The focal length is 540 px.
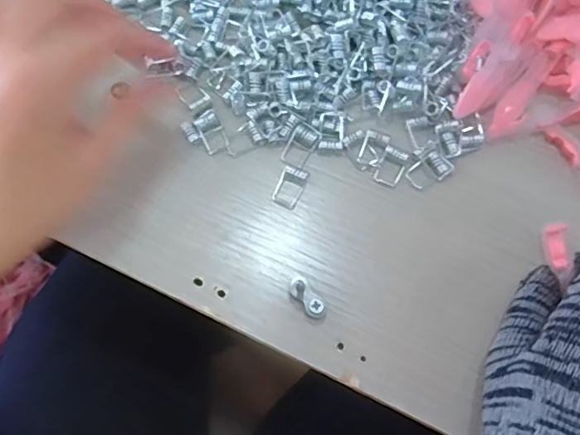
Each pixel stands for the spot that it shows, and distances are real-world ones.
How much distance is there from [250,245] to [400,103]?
121mm

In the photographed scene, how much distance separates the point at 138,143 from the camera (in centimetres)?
31.0

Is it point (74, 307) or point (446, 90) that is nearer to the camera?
point (446, 90)

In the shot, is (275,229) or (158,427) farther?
(158,427)

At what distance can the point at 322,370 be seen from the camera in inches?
11.09

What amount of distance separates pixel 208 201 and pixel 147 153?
4.6cm

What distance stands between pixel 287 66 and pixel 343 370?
0.177 metres

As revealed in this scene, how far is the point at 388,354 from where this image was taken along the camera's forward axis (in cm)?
28.4

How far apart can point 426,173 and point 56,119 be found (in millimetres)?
197

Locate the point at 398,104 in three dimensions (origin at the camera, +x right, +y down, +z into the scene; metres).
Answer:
(0.064, -0.067, 0.319)

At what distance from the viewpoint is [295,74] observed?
323mm

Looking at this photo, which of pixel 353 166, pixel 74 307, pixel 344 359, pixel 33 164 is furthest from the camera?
pixel 74 307

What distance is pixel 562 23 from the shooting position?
31.9 cm

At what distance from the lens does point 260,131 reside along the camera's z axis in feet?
1.039

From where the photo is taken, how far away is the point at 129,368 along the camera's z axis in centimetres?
50.1

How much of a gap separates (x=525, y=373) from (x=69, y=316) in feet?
1.318

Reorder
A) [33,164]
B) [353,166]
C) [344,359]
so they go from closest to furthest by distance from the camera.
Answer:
[33,164] < [344,359] < [353,166]

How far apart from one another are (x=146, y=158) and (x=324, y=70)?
0.117m

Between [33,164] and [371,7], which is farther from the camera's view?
[371,7]

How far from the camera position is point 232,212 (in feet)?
1.006

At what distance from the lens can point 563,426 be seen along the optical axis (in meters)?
0.215

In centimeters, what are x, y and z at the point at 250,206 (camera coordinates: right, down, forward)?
(-2.3, -0.6, 30.8)

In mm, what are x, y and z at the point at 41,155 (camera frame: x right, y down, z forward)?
(-109, -27, 235)
